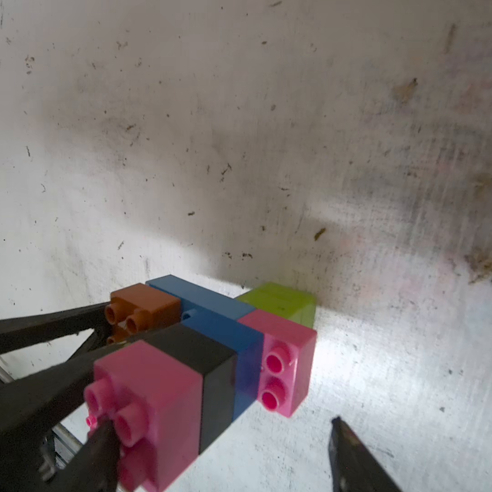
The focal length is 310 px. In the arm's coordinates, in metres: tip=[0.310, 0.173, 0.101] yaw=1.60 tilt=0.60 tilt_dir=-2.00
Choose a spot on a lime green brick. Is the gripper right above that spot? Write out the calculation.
Lime green brick: at (290, 303)
Spot straight below the gripper: (282, 372)
Error right in the image ≈ -0.012 m, after correcting for the viewing angle (in raw pixels, the point is right of the landing spot)
Error up in the image ≈ 0.015 m
Image right, in the arm's axes = (cos(yaw), sin(yaw)) = (cos(1.60), sin(1.60)) = (-0.029, 1.000)
Image up, in the arm's axes = (-sin(yaw), cos(yaw)) = (-1.000, -0.029)
Move = error right * image right + error up * image up = -0.012 * (-0.029, 1.000) + 0.015 * (-1.000, -0.029) = (-0.015, -0.012) m
Goal = tip + move = (0.310, 0.173) + (-0.015, -0.012) = (0.295, 0.161) m
Distance to move = sqrt((-0.015)^2 + (-0.012)^2) = 0.019 m
Lined up (within 0.02 m)? 0.019 < 0.02, so yes
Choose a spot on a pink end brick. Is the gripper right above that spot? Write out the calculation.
Pink end brick: at (290, 339)
Spot straight below the gripper: (282, 372)
Error right in the image ≈ 0.000 m
Error up in the image ≈ 0.012 m
Image right, in the arm's axes = (cos(yaw), sin(yaw)) = (cos(1.60), sin(1.60)) = (-0.029, 1.000)
Image up, in the arm's axes = (-sin(yaw), cos(yaw)) = (-1.000, -0.029)
Move = error right * image right + error up * image up = 0.000 * (-0.029, 1.000) + 0.012 * (-1.000, -0.029) = (-0.012, 0.000) m
Goal = tip + move = (0.310, 0.173) + (-0.012, 0.000) = (0.298, 0.173) m
Distance to move = sqrt((-0.012)^2 + 0.000^2) = 0.012 m
Lined up (within 0.02 m)? 0.012 < 0.02, so yes
